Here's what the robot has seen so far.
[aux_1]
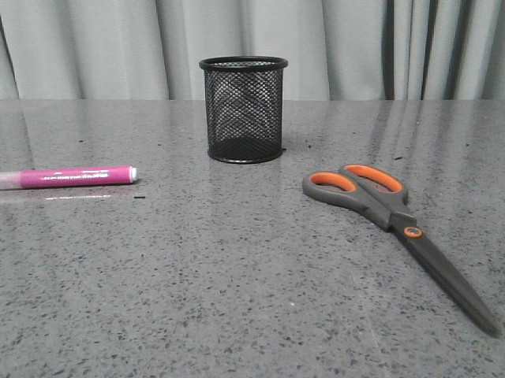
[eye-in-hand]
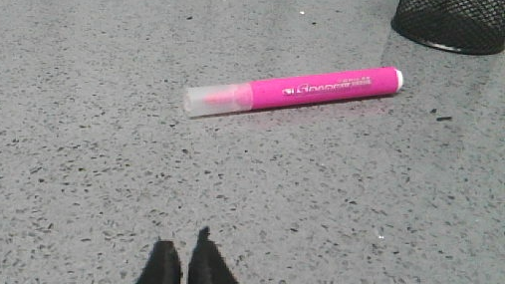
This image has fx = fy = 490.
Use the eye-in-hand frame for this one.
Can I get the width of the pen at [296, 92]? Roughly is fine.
The physical width of the pen at [296, 92] comes out to 16 mm.

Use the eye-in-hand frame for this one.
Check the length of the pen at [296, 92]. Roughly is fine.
The maximum extent of the pen at [296, 92] is roughly 130 mm.

